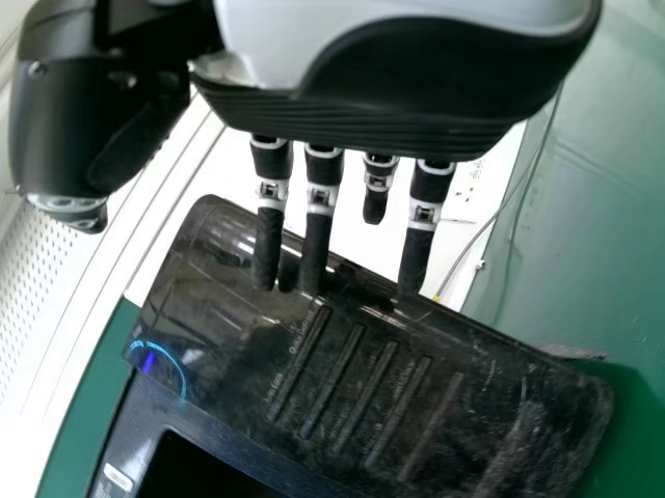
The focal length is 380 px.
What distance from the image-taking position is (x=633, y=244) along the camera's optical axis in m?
0.23

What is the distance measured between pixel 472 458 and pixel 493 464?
0.01 meters

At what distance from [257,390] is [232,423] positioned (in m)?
0.02

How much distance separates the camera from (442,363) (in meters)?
0.17

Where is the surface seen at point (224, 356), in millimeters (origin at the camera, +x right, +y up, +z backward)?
(-58, -62, -167)

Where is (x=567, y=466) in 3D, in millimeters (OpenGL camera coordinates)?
(117, -128, -153)

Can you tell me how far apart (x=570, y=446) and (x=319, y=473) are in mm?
131

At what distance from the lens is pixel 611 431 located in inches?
6.36

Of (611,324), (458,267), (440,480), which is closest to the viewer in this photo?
(440,480)

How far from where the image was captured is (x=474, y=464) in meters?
0.16

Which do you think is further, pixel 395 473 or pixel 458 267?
pixel 458 267

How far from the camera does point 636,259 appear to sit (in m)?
0.22

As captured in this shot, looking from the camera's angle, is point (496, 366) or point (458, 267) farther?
point (458, 267)

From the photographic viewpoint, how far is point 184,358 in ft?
0.55

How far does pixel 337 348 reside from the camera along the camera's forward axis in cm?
16.8

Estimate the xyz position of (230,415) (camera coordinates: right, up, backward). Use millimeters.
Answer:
(-56, -91, -161)

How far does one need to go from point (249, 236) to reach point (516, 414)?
0.16 meters

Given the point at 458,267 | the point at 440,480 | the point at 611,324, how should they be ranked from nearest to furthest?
the point at 440,480 < the point at 611,324 < the point at 458,267

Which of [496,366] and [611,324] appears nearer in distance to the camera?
[496,366]

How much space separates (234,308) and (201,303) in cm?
1.7

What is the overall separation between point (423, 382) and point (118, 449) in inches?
6.57

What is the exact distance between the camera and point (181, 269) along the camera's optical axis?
0.17 m

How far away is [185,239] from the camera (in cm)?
17.7
